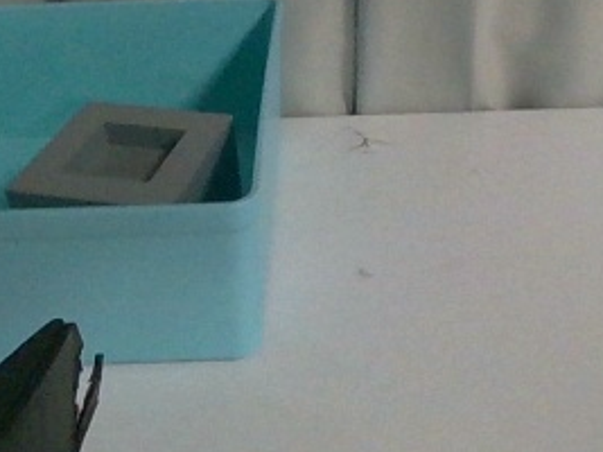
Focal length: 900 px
How far into the scene is pixel 446,55, counting from the camera? Reply in plain English.
The distance between the lens and pixel 446,55 is 61.6 centimetres.
Am I right that pixel 254,432 is closer to the camera than pixel 484,10, or not? Return a boolean.
true
Now determine: pixel 251,236 or pixel 586,136, which is farther from the camera? Reply in plain English.
Of pixel 251,236 and pixel 586,136, the more distant from the viewpoint is pixel 586,136.
